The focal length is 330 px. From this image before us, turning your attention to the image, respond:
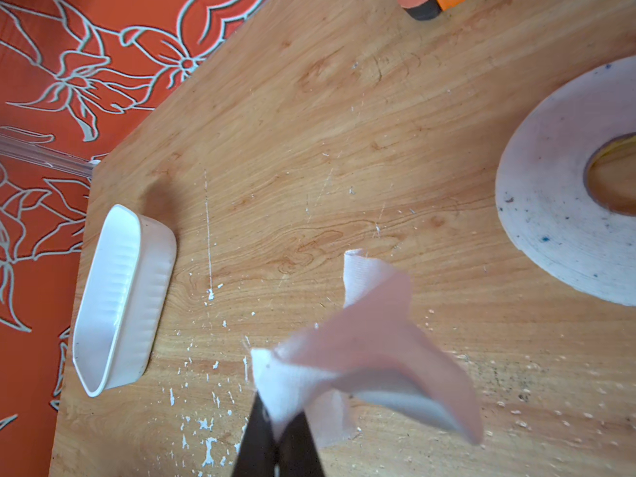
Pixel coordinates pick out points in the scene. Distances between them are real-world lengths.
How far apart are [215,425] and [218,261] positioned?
0.171 m

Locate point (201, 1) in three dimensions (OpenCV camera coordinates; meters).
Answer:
(-0.175, -0.334, 0.455)

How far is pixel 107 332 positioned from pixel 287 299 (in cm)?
39.2

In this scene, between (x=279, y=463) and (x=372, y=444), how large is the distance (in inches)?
8.53

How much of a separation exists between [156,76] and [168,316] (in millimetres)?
423

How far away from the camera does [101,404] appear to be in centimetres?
54.9

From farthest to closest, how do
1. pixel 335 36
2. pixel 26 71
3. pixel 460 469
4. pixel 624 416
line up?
pixel 26 71 → pixel 335 36 → pixel 460 469 → pixel 624 416

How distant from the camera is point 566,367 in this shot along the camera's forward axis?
0.660 ft

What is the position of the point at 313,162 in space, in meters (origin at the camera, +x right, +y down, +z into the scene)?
(-0.007, -0.073, 0.335)

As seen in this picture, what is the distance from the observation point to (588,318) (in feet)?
0.651

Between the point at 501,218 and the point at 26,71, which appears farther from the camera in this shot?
the point at 26,71

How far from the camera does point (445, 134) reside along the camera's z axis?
0.258 metres

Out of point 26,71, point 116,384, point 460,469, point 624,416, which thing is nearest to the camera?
point 624,416

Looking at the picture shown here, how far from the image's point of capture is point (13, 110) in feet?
2.051

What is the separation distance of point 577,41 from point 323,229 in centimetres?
21.2

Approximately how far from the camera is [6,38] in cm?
46.9

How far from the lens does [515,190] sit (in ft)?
0.715

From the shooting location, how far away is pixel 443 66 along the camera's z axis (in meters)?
0.265

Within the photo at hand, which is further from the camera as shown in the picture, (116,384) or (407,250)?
(116,384)

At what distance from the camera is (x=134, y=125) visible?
0.707 m

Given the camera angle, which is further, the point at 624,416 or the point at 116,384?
the point at 116,384

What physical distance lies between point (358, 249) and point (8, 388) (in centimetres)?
84.9

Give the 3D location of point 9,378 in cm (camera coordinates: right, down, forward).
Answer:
(-67.5, 28.7, 66.0)
